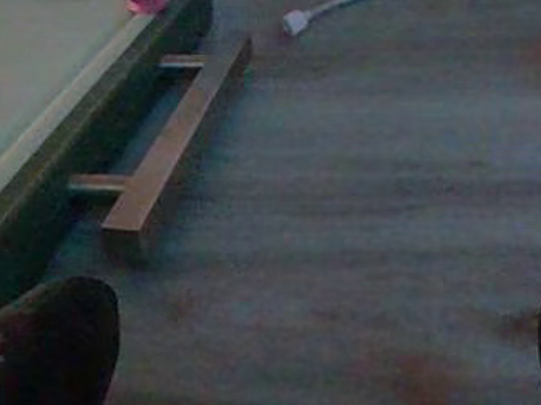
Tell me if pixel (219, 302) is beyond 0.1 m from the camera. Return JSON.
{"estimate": true}

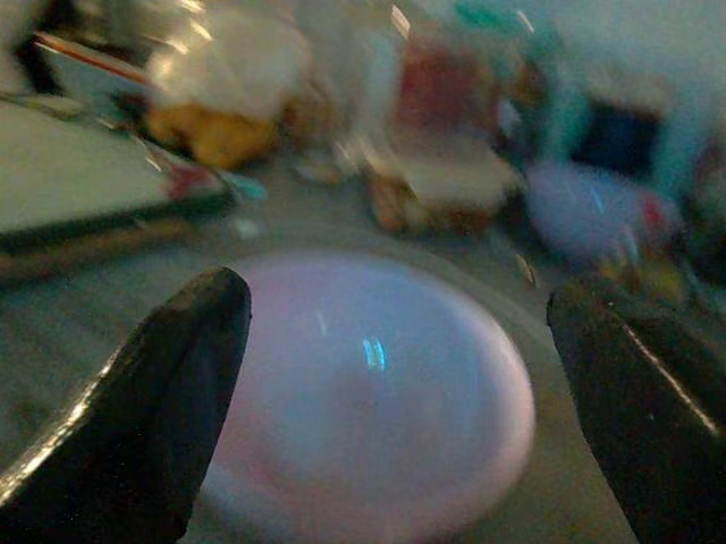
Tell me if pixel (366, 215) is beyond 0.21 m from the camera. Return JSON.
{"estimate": true}

